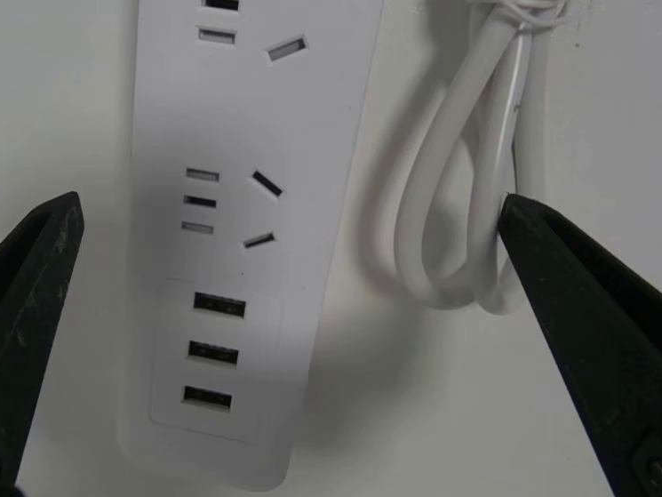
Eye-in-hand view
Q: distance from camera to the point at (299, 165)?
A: 122 mm.
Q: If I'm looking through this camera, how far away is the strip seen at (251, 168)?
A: 122 mm.
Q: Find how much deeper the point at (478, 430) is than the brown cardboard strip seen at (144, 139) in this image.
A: Not found.
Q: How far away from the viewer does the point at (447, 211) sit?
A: 158 mm.
